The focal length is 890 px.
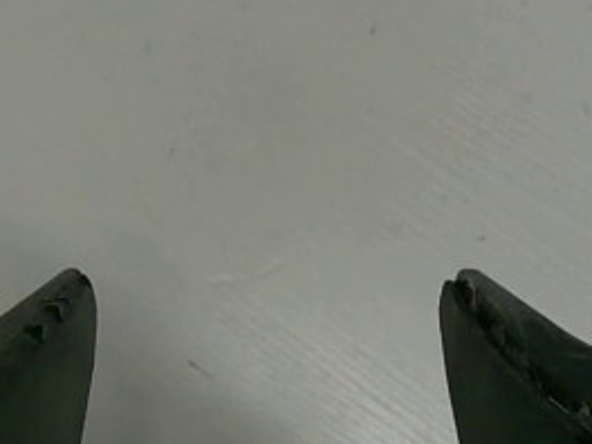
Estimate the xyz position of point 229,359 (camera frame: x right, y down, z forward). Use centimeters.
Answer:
(-2.3, 4.8, 31.5)

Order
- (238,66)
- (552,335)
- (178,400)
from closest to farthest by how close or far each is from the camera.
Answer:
1. (552,335)
2. (178,400)
3. (238,66)

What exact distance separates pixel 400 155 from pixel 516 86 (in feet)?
0.18

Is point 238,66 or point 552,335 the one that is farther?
point 238,66

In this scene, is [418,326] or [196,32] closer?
[418,326]

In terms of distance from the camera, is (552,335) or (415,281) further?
(415,281)

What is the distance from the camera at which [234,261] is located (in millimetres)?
323

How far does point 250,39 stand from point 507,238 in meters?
0.12

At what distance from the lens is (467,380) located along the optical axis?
0.13m

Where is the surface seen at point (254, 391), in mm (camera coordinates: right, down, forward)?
(-15, 58, 313)

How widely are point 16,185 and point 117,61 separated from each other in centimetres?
6.1

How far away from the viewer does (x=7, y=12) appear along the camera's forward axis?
340mm

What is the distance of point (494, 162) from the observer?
0.34m

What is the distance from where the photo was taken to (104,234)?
32.2 centimetres

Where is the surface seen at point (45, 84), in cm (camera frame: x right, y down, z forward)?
(-9.6, -5.3, 33.4)

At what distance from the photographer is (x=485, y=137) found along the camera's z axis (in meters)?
0.34

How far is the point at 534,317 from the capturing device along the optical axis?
12.2 cm

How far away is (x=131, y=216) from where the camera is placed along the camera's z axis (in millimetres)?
324

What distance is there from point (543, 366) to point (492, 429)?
0.89 inches

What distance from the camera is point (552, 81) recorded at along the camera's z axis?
0.35 metres

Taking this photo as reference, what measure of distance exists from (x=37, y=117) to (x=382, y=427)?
17.0 cm

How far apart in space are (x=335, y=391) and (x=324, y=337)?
19 millimetres

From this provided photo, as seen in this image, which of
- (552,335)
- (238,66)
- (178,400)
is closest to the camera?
(552,335)
